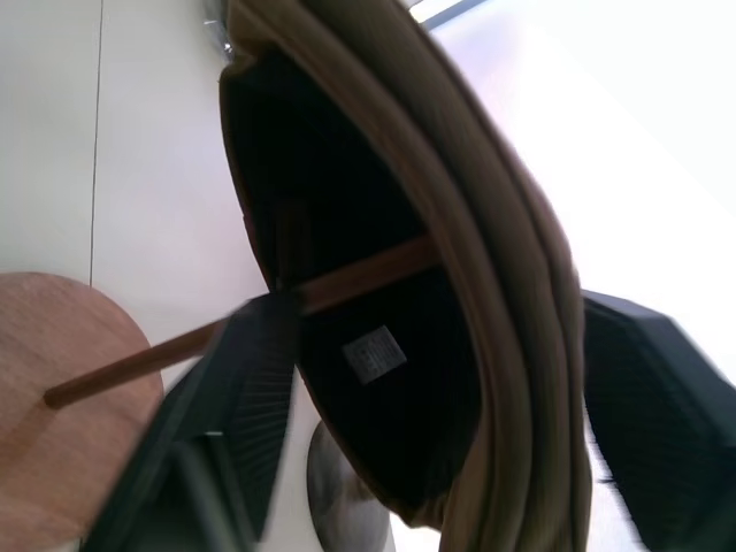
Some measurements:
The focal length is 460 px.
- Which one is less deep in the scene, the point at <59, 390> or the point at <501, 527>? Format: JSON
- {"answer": "point at <501, 527>"}
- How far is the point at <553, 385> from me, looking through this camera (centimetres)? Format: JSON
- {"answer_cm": 7}
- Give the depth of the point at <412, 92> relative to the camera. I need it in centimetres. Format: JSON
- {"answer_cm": 6}
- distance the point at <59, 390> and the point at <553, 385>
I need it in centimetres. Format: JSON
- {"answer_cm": 21}
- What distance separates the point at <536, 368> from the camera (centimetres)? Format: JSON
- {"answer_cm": 7}
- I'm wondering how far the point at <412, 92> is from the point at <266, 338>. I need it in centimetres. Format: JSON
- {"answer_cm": 5}
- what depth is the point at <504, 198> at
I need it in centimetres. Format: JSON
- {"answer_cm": 6}
